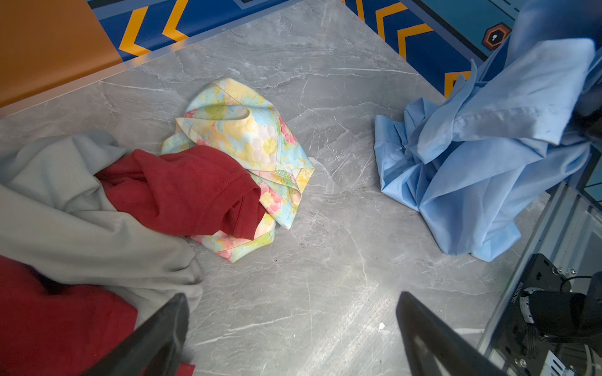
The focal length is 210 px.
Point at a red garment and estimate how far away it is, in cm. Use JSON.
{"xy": [182, 189], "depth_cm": 21.5}
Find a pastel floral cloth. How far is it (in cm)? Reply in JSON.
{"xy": [248, 130], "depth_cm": 25.8}
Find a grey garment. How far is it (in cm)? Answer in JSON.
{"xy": [65, 208], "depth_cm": 19.0}
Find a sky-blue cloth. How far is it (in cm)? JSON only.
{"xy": [472, 169], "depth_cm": 27.7}
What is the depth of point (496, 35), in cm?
43.6
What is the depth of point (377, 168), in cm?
39.1
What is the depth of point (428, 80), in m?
0.58
